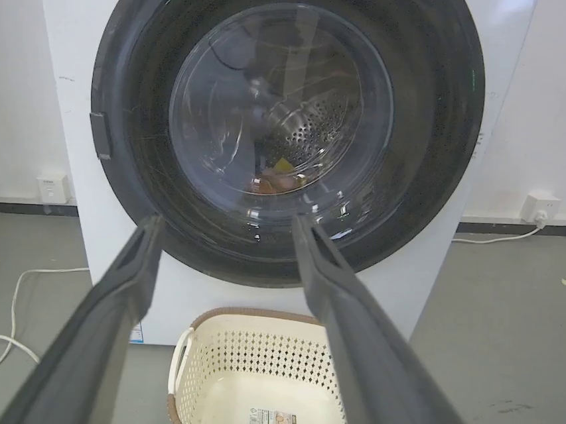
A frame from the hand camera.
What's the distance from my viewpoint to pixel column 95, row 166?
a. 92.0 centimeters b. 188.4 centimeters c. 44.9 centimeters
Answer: c
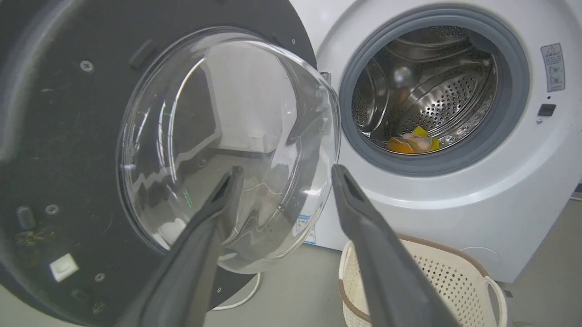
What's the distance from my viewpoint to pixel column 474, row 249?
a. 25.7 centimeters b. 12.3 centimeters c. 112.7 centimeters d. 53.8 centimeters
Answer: d
